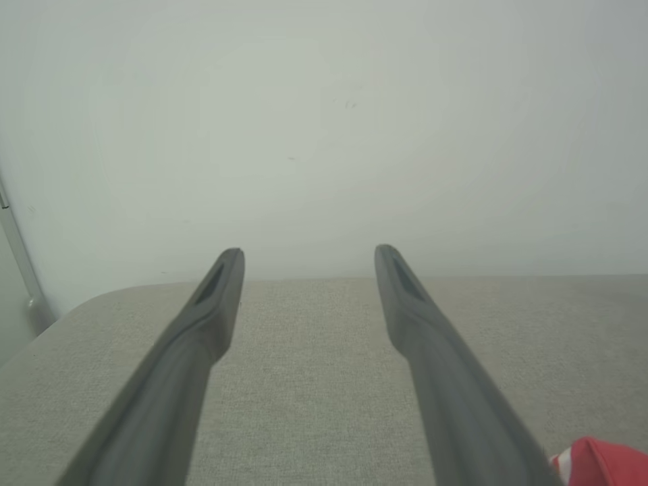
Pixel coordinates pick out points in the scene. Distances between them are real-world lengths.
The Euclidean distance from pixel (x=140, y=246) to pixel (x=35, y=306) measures two hundred seventy-six millimetres.
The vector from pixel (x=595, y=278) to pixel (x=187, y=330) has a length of six hundred eight millimetres.
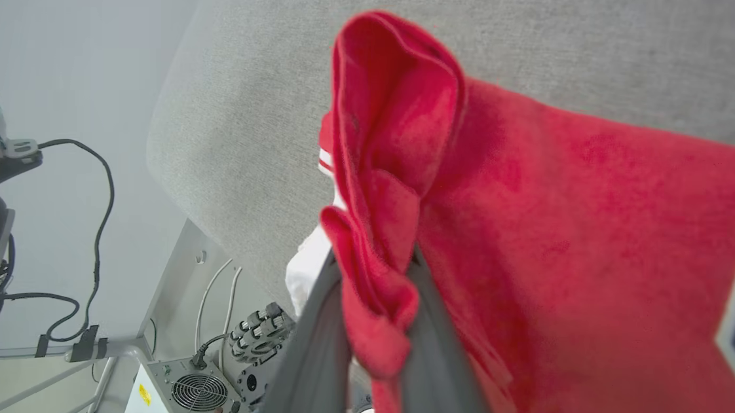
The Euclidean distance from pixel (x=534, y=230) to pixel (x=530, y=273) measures eighteen millimetres.
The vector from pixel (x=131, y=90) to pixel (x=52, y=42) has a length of one hundred fifty-one millimetres.
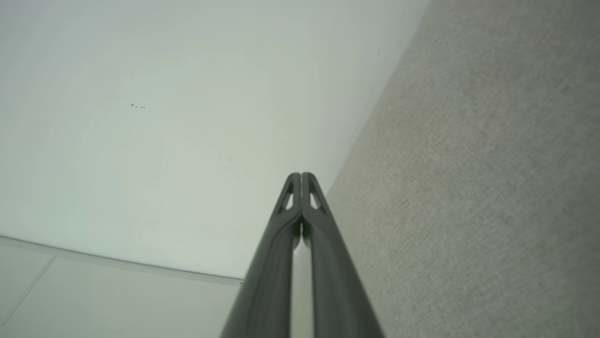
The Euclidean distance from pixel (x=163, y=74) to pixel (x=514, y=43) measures five hundred ninety millimetres.
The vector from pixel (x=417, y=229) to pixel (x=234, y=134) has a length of four hundred ninety-eight millimetres.
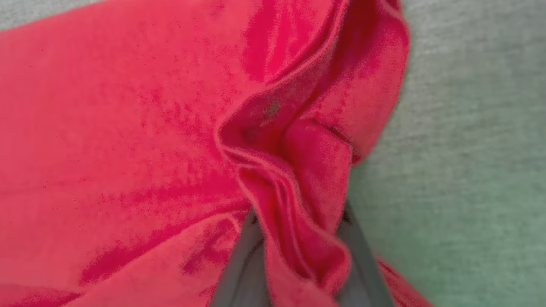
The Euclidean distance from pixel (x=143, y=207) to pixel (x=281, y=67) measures fifty-nine millimetres.
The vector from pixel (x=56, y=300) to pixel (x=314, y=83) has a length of one hundred eighteen millimetres.
